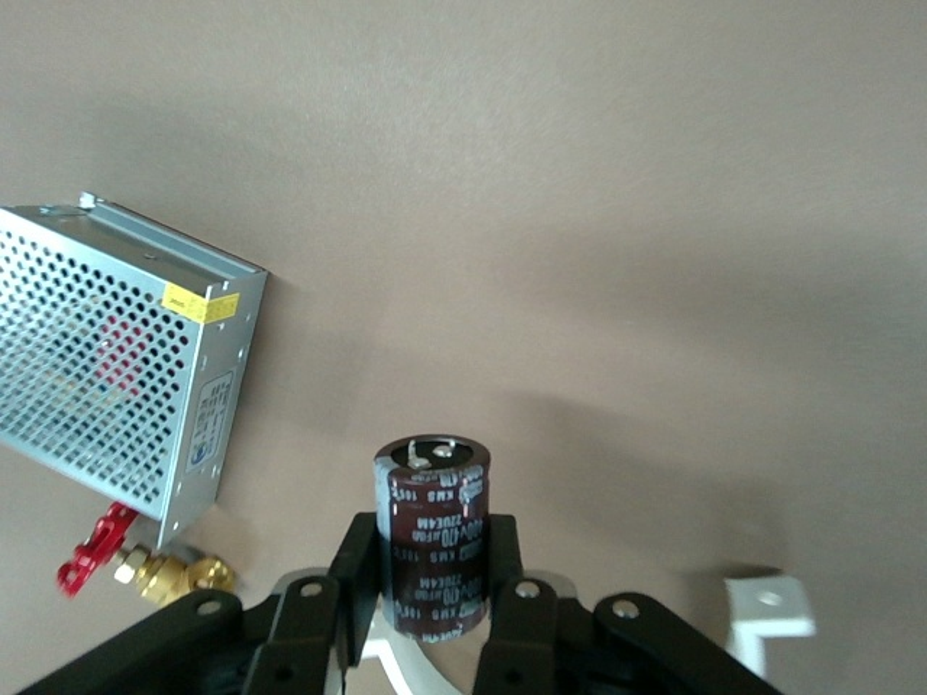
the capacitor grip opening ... 1.1 in.
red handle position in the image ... x=99, y=549
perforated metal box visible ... Yes.
